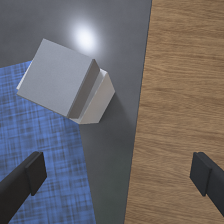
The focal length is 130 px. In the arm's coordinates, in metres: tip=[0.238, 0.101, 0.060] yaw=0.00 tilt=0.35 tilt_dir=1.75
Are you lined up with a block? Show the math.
Block: at (59, 79)
Spot straight below the gripper: (122, 140)
Offset right in the image: about -0.047 m
Offset up in the image: about 0.064 m
Image right, in the arm's axes = (cos(yaw), sin(yaw)) = (cos(0.00), sin(0.00)) = (1.000, 0.000)
Image up, in the arm's axes = (-sin(yaw), cos(yaw)) = (0.000, 1.000)
Move = offset right * image right + offset up * image up = -0.047 * (1.000, 0.000) + 0.064 * (0.000, 1.000) = (-0.047, 0.064) m
New position = tip + move = (0.238, 0.101) + (-0.047, 0.064) = (0.191, 0.165) m
Distance to move = sqrt((-0.047)^2 + 0.064^2) = 0.079 m
Lined up (within 0.02 m)? 0.079 >= 0.02, so no
